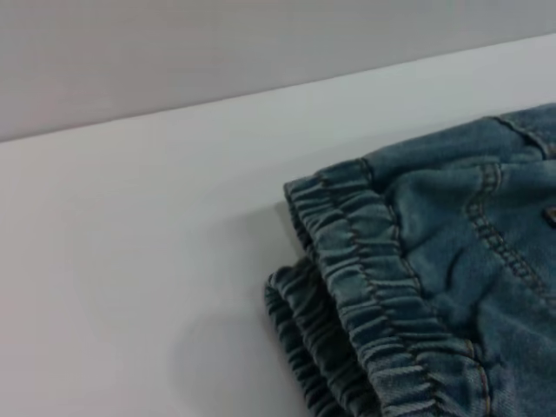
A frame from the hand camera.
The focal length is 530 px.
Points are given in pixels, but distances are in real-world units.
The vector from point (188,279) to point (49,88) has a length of 14cm.
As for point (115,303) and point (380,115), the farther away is point (380,115).
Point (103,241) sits 29cm from the camera.
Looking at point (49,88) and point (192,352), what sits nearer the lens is point (192,352).
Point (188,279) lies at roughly 27cm from the camera.
